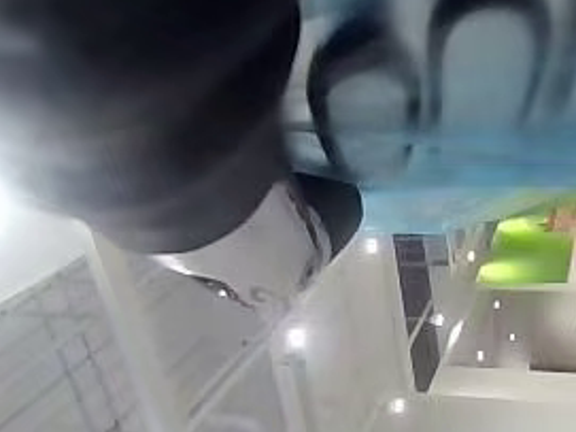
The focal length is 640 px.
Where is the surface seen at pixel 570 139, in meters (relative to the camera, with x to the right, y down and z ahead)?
(0.033, -0.009, 0.074)

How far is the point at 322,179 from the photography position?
10.0cm

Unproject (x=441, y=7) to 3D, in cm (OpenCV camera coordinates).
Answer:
(1.6, -2.2, 6.9)

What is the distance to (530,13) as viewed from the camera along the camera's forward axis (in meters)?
0.066

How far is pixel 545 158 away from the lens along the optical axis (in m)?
0.078

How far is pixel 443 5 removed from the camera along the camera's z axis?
0.068 metres

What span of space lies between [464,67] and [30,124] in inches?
1.79

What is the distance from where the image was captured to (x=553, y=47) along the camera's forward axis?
0.220 ft

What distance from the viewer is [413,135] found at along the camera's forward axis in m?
0.082

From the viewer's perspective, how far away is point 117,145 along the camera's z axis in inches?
2.42

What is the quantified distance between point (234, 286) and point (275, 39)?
2.12 inches

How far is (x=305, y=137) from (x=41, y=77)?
0.152 ft

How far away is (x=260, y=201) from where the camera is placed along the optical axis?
7.8 cm

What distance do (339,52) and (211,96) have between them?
2.6 cm

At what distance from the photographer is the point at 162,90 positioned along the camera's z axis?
0.183ft

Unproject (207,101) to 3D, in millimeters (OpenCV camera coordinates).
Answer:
(-7, -10, 57)
